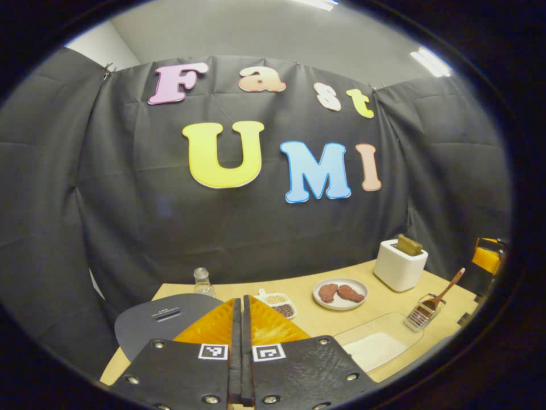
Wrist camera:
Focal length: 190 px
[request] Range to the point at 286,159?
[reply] Around 82.3 centimetres.
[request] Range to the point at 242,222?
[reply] Around 75.9 centimetres.
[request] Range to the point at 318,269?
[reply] Around 90.9 centimetres.
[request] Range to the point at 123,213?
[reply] Around 55.5 centimetres.
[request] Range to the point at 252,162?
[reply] Around 76.0 centimetres.
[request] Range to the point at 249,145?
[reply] Around 75.5 centimetres.
